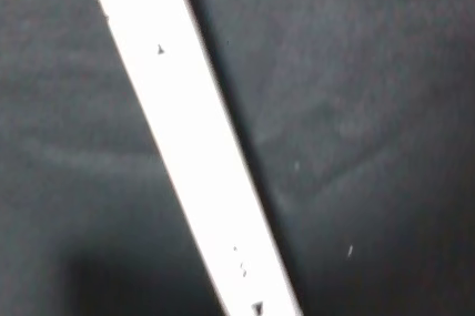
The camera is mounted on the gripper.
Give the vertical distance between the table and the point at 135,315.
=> Relative to the table, the height of the point at 135,315 is 0.000 m.
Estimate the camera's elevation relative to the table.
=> The camera is 0.153 m above the table.
